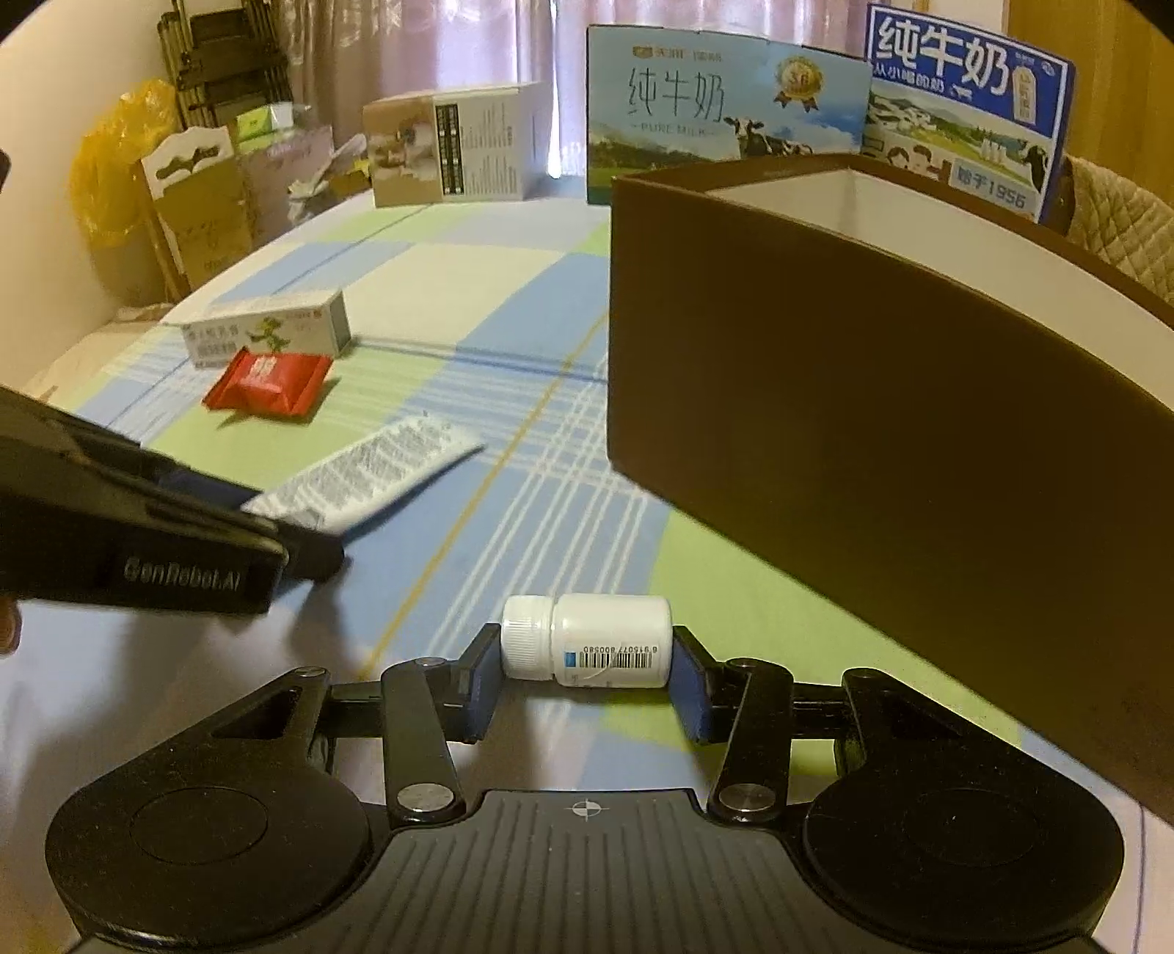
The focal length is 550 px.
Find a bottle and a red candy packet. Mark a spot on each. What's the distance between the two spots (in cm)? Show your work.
Bottle: at (605, 641), depth ≈ 13.0 cm
Red candy packet: at (283, 385), depth ≈ 25.8 cm
Offset in the image plane ≈ 19.3 cm
Depth offset = 25.8 − 13.0 = 12.8 cm
Straight-line distance = √(offset in the image plane² + depth offset²) = √(19.3² + 12.8²) = 23.2 cm
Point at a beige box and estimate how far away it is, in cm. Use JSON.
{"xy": [475, 144], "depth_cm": 48.4}
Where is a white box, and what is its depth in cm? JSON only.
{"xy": [303, 323], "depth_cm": 29.3}
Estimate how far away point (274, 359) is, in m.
0.265
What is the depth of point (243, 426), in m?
0.261
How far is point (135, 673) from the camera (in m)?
0.153
